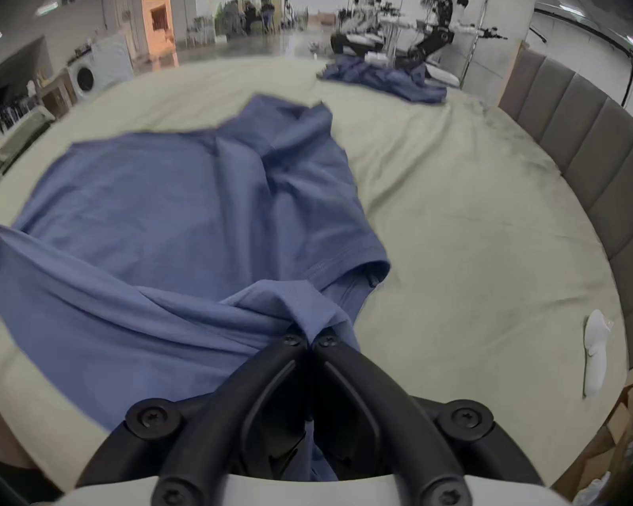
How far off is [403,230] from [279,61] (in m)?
0.732

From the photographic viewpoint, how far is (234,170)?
198 mm

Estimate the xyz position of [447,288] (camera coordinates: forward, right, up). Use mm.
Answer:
(181, 118, -34)

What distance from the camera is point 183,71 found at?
0.514 metres

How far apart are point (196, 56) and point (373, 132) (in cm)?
492.3

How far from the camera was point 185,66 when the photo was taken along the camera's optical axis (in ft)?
1.858

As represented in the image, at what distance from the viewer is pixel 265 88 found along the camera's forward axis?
0.394m

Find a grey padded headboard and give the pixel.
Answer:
(608, 175)

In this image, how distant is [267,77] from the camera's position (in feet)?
1.463

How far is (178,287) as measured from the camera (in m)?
0.154

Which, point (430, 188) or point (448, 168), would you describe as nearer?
point (430, 188)

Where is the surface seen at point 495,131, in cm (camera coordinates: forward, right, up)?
(43.2, 50.2, 32.1)

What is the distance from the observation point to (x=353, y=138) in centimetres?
29.1

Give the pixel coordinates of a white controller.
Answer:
(594,352)

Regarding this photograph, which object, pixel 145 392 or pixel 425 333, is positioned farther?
pixel 425 333

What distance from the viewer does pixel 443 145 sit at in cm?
32.0

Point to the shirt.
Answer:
[310,335]

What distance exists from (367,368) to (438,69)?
2650 millimetres

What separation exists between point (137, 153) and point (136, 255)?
0.203 meters

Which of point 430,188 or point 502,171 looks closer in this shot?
point 430,188
